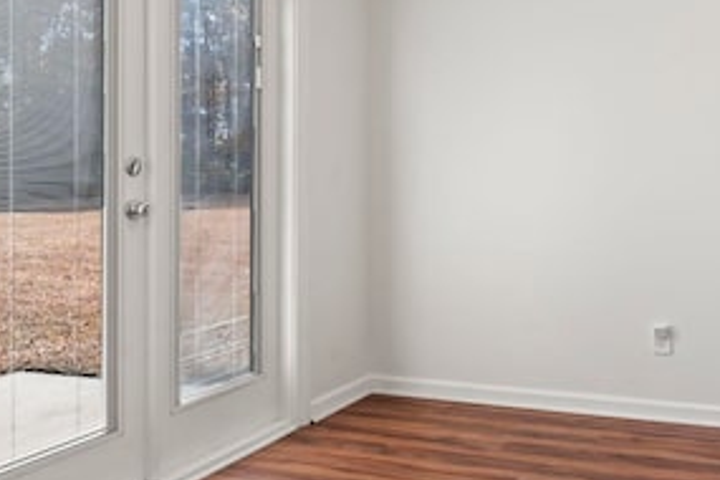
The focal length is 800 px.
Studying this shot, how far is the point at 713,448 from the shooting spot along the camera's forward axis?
9.98 feet

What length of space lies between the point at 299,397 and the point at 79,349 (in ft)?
3.66

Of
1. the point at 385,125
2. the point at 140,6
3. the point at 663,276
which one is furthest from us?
the point at 385,125

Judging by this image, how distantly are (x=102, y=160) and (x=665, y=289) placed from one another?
7.51 feet

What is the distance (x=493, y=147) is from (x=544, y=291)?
28.7 inches

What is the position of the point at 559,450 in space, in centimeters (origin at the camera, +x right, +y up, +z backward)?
(80, -84, -314)

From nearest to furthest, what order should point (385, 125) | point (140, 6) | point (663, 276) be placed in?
1. point (140, 6)
2. point (663, 276)
3. point (385, 125)

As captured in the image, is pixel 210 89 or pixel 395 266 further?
pixel 395 266

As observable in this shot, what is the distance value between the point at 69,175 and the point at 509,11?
2.06 m

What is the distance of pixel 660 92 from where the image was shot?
132 inches

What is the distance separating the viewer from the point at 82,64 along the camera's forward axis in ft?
8.87

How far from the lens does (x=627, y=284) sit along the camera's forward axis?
3.49 meters

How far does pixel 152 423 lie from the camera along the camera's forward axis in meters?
2.98

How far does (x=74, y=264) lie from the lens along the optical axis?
273cm

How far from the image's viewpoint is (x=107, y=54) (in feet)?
9.10

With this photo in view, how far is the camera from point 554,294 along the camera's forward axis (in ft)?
12.1

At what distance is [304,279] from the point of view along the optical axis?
142 inches

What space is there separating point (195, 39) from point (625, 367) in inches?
89.4

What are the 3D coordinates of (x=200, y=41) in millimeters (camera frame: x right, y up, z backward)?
(-573, 751, -3168)

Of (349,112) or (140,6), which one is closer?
(140,6)

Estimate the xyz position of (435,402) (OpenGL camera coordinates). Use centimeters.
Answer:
(38, -78, -395)

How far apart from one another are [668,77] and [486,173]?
976 mm

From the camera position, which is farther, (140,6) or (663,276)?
(663,276)
